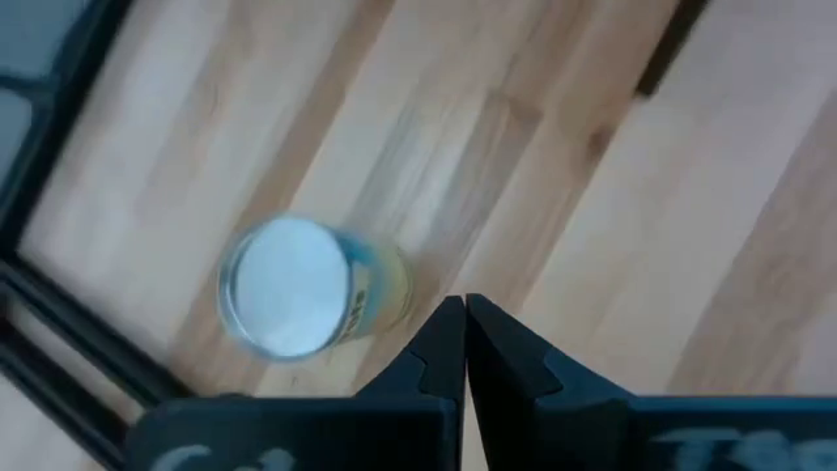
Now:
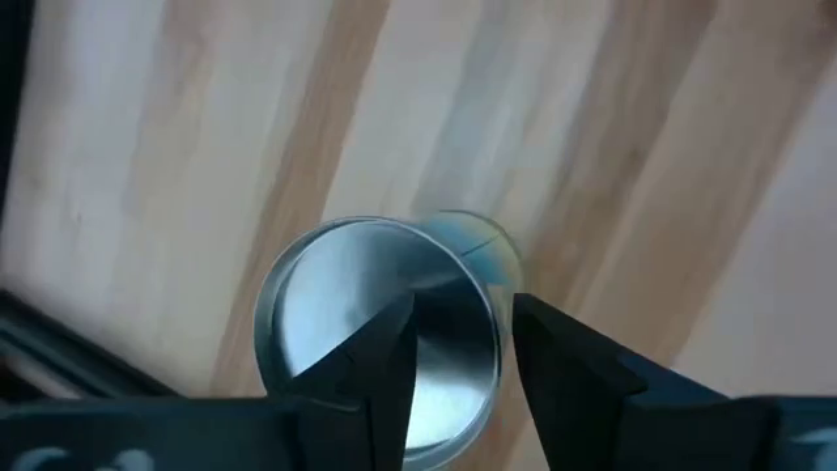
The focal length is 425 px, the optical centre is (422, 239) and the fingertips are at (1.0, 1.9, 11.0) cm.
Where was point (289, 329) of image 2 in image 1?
[239, 295]
